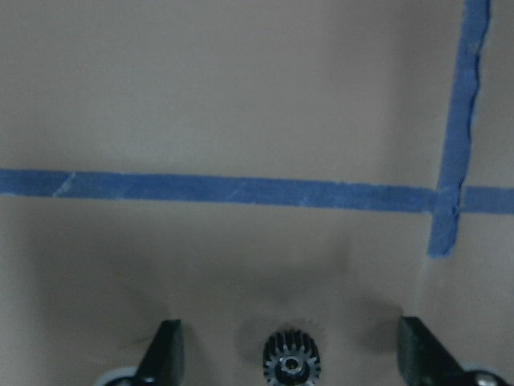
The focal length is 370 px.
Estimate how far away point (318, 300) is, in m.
0.144
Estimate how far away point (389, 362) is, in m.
0.149
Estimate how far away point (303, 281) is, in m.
0.142
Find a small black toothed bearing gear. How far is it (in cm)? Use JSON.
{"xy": [290, 355], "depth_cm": 14.4}
